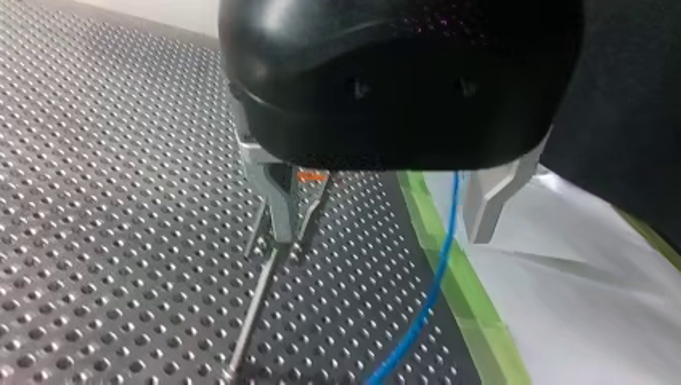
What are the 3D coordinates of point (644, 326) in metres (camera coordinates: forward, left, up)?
(0.536, -0.327, -0.130)

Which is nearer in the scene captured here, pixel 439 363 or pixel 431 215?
pixel 439 363

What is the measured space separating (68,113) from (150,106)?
0.287 ft

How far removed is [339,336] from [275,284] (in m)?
0.07

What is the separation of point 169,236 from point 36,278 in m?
0.10

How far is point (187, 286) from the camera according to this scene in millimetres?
366

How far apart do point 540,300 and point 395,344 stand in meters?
0.20

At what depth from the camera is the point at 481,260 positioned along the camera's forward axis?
0.53 m

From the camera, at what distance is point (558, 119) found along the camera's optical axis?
832 mm

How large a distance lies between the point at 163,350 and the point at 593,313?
1.427 ft

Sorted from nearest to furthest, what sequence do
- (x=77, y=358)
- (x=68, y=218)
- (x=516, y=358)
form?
(x=77, y=358) → (x=68, y=218) → (x=516, y=358)

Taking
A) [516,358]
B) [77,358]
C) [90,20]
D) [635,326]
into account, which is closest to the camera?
[77,358]

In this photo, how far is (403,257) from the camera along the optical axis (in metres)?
0.48

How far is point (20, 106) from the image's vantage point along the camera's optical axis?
0.48 metres

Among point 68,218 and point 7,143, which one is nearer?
point 68,218

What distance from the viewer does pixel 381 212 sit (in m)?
0.54

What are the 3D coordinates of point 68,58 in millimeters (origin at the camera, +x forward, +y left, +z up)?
(587, 333, 179)

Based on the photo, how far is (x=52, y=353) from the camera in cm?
29.1

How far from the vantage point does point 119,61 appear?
2.055ft

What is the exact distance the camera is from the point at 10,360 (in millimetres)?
279

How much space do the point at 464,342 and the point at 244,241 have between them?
0.21m

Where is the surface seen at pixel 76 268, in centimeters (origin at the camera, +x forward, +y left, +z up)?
(34.5, 19.0, -4.3)

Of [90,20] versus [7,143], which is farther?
[90,20]
